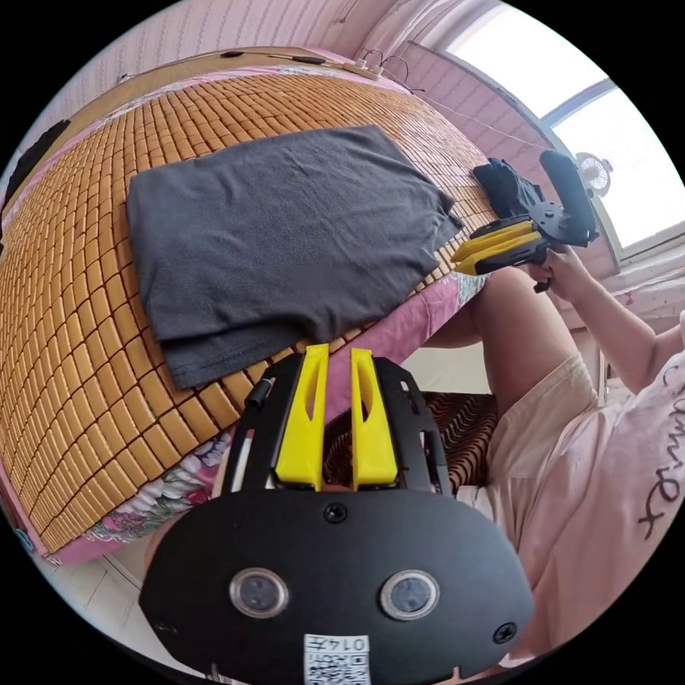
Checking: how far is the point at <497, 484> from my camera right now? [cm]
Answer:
Approx. 25.5 cm.
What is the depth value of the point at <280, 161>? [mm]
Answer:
Approx. 287 mm.
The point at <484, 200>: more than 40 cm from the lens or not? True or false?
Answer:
True.
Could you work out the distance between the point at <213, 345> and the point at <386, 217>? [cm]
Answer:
Approx. 33.7 cm.
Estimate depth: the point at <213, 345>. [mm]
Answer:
Approx. 212 mm.
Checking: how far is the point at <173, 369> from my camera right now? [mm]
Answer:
Approx. 188 mm.
